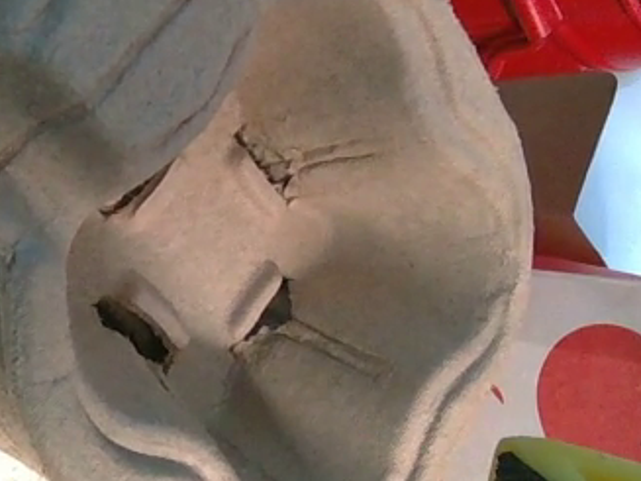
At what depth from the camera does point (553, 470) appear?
8.4 cm

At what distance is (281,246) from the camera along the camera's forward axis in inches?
7.14

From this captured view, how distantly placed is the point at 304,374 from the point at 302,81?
6.2 centimetres

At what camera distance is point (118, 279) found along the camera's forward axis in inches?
5.87

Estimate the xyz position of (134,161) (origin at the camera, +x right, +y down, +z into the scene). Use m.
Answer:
(-0.027, -0.011, 0.108)

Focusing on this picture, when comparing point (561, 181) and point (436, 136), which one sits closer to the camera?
point (436, 136)

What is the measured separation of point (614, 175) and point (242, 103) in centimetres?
18.9

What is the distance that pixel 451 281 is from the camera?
0.574ft

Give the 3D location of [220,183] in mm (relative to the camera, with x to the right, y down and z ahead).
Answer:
(-23, -13, 169)

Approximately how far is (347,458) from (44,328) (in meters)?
0.077

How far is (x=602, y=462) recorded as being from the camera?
0.287 ft

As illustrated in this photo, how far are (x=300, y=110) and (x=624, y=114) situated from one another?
0.602 feet

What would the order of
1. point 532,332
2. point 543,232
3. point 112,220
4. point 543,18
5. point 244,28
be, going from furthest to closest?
point 543,232 → point 532,332 → point 543,18 → point 112,220 → point 244,28

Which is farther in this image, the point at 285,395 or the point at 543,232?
the point at 543,232

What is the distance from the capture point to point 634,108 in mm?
306

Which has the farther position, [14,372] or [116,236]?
[116,236]

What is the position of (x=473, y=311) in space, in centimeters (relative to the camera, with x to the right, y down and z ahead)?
(3.2, 1.5, 17.0)

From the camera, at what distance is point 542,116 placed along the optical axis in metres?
0.298

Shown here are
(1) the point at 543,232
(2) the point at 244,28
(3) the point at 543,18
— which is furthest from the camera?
(1) the point at 543,232

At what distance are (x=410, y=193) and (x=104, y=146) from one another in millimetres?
91

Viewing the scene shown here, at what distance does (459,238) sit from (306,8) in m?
0.067

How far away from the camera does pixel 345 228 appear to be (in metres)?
0.186

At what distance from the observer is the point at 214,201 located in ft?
0.551
